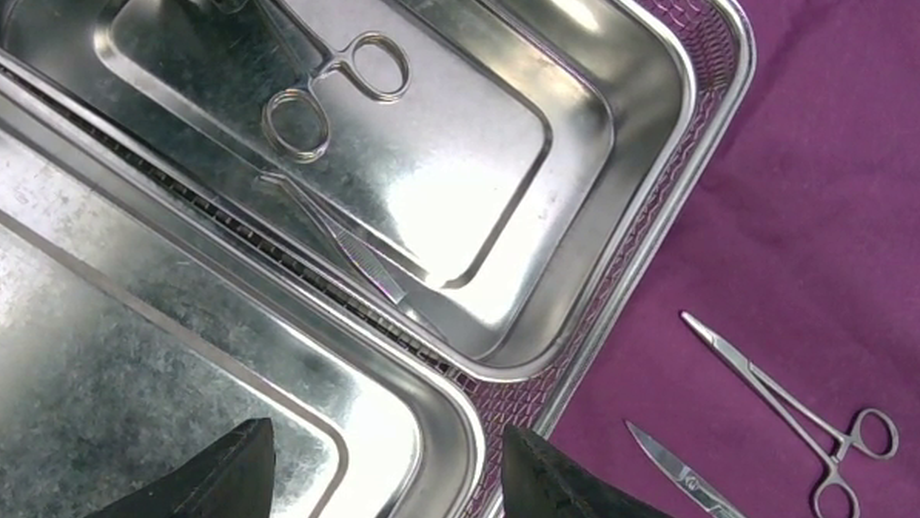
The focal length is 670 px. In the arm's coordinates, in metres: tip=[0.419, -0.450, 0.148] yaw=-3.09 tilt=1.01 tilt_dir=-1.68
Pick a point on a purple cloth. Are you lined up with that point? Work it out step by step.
Purple cloth: pixel (856, 250)
Where the gripper would land, going straight down: (316, 435)
Gap right in the image: about 0.277 m
Gap up in the image: about 0.094 m
Image right, in the arm's axes = (cos(yaw), sin(yaw)) = (cos(-3.09), sin(-3.09)) = (-0.999, -0.052)
Image up, in the arm's axes = (-sin(yaw), cos(yaw)) = (0.052, -0.999)
Move = gap right * image right + gap up * image up = 0.277 * (-0.999, -0.052) + 0.094 * (0.052, -0.999) = (-0.272, -0.108) m
New position = tip + move = (0.419, -0.450) + (-0.272, -0.108) = (0.147, -0.558) m
Length of the move = sqrt((-0.272)^2 + (-0.108)^2) = 0.293 m
Lined up (within 0.02 m)? 0.293 >= 0.02, so no
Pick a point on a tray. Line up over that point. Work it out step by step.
Tray: pixel (17, 332)
Where the gripper would land, going straight down: (316, 435)
Gap right in the image: about -0.107 m
Gap up in the image: about 0.037 m
Image right, in the arm's axes = (cos(yaw), sin(yaw)) = (cos(-3.09), sin(-3.09)) = (-0.999, -0.052)
Image up, in the arm's axes = (-sin(yaw), cos(yaw)) = (0.052, -0.999)
Move = gap right * image right + gap up * image up = -0.107 * (-0.999, -0.052) + 0.037 * (0.052, -0.999) = (0.109, -0.031) m
New position = tip + move = (0.419, -0.450) + (0.109, -0.031) = (0.528, -0.481) m
Length of the move = sqrt(0.109^2 + (-0.031)^2) = 0.113 m
Already lined up (within 0.02 m)? 0.113 >= 0.02, so no
